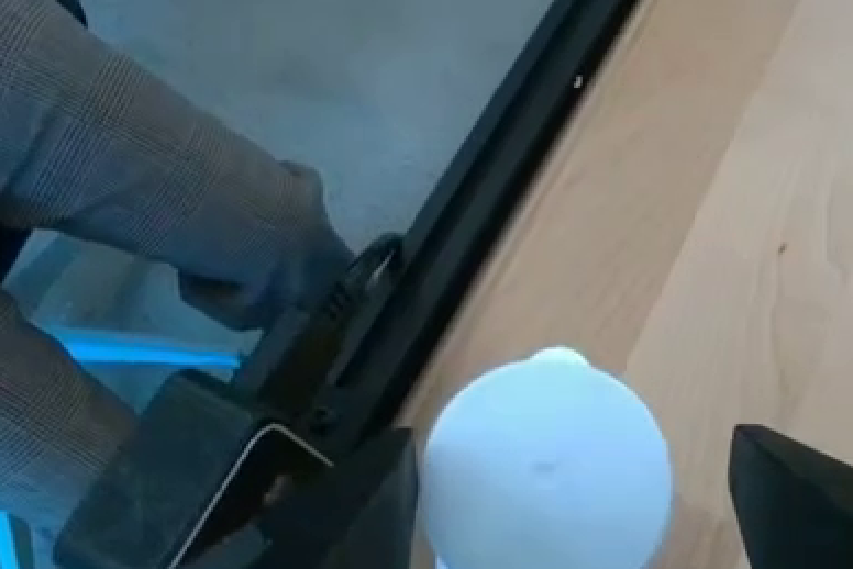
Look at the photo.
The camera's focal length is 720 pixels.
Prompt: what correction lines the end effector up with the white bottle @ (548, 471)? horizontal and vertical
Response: left by 6mm, down by 3mm

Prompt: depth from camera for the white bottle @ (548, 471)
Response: roughly 112mm

